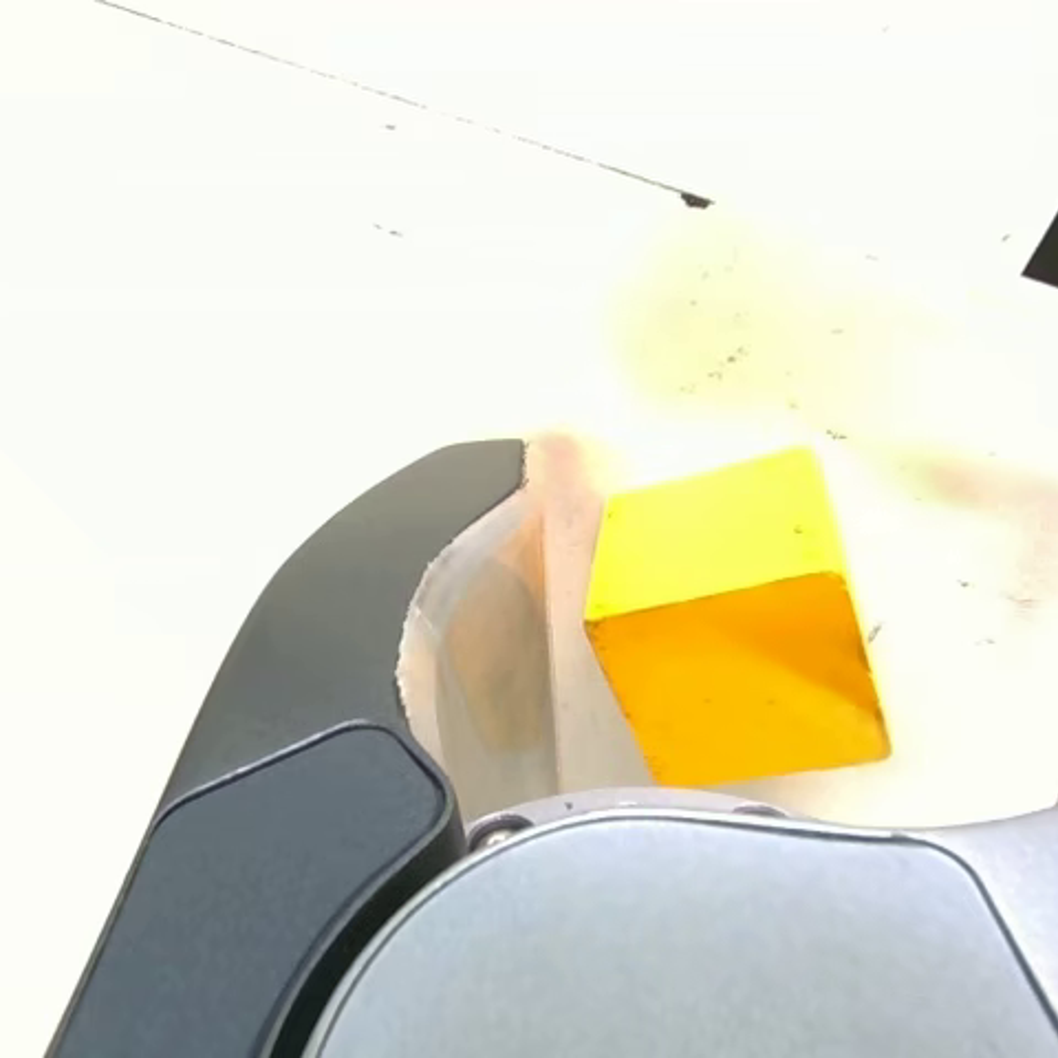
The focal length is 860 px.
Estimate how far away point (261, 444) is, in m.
0.177
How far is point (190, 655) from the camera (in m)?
0.212
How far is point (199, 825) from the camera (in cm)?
6.9
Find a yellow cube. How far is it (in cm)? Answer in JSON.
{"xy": [721, 616], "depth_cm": 13.4}
